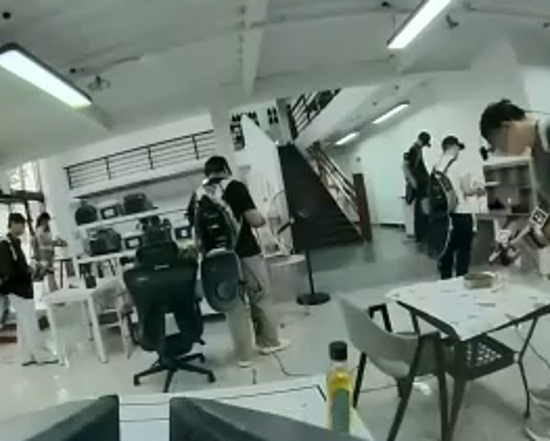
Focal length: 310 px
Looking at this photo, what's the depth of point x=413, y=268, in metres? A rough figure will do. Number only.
4.9
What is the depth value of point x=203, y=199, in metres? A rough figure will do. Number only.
2.4
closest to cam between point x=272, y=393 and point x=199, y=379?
point x=272, y=393
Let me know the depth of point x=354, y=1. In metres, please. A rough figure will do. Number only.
2.9
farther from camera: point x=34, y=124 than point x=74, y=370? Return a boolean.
true
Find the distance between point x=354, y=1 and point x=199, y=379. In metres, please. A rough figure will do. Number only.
3.7
